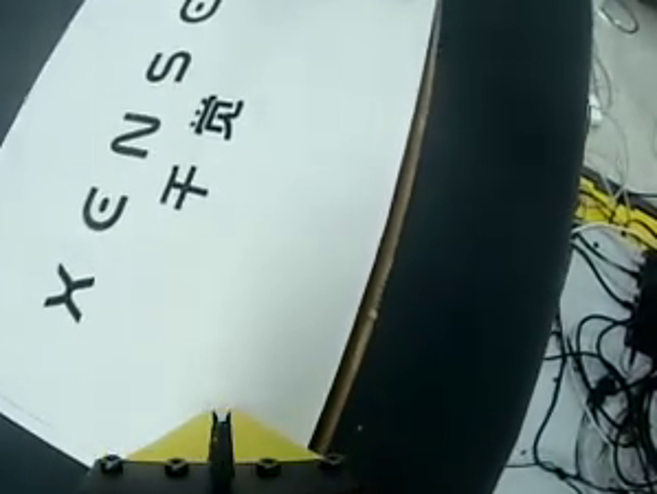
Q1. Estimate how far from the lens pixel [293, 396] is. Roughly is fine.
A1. 13cm.

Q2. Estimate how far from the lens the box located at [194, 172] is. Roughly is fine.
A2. 15cm.

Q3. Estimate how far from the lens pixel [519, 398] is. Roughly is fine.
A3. 15cm.

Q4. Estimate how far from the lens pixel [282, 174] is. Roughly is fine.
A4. 15cm.

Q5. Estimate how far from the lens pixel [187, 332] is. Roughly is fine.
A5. 14cm.

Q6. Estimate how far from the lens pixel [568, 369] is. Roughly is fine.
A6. 78cm.

